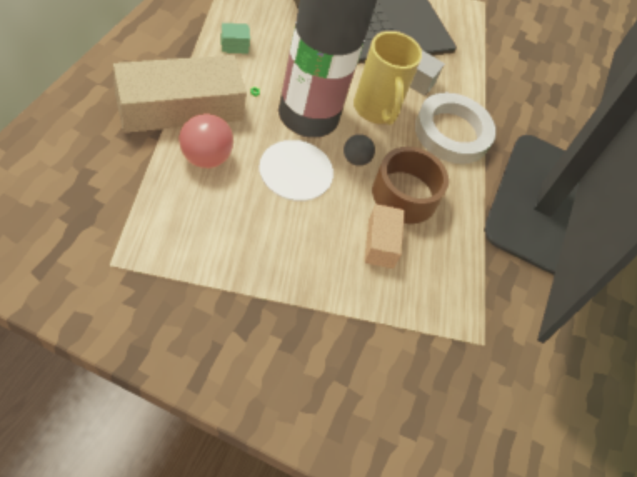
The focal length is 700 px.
Camera distance of the mug near (387, 77)?
91.3 cm
How much distance lies between the block near (234, 37) and the point at (596, 195), point to point?
53.8 cm
Let me know the depth of the block near (234, 37).
98.7 cm
